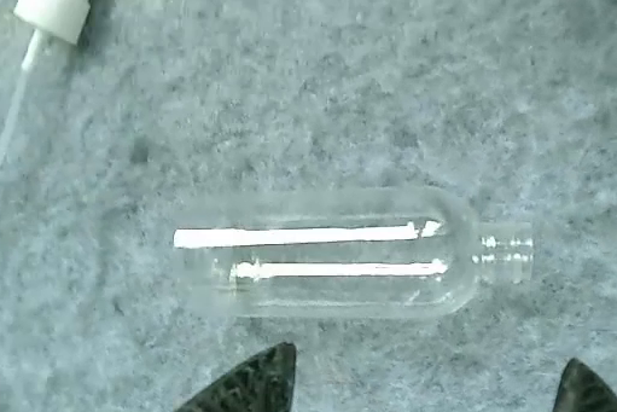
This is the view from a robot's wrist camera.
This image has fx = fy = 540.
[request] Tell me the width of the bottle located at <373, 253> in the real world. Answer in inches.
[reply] 1.8 inches
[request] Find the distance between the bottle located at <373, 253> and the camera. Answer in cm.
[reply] 19.6 centimeters
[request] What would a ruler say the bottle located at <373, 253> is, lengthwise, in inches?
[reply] 5.3 inches
